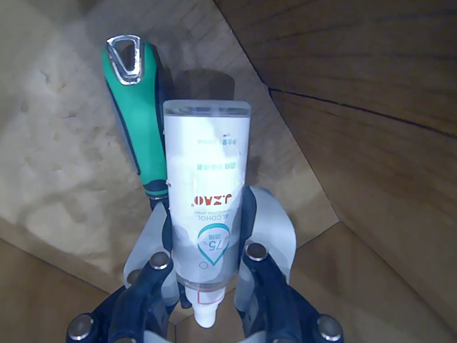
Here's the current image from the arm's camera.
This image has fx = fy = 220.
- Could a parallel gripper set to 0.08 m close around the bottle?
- yes
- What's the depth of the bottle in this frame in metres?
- It's about 0.093 m away.
